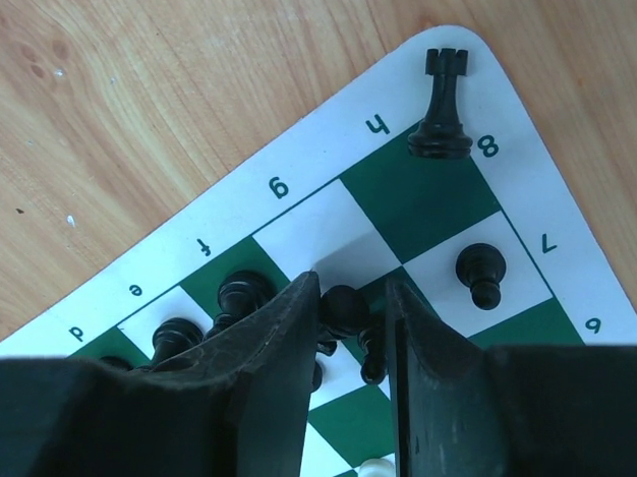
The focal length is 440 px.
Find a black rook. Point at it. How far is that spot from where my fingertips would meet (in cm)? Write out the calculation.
Where the fingertips would meet: at (350, 283), depth ≈ 14.9 cm
Black rook: at (440, 102), depth ≈ 11.6 cm
Ahead = object depth − fingertip depth = 11.6 − 14.9 = -3.3 cm
Right of the fingertips ≈ 2.5 cm
Down from the fingertips ≈ -5.2 cm
Straight-line distance = √(ahead² + right² + down²) = √((-3.3)² + 2.5² + (-5.2)²) = 6.6 cm
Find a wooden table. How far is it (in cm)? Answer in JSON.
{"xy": [95, 111], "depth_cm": 13.8}
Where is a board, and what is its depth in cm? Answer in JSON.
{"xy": [531, 192], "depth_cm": 13.2}
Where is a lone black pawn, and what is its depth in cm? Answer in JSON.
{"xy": [479, 269], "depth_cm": 13.4}
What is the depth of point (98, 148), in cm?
14.3
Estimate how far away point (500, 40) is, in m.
0.118
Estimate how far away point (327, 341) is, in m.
0.154
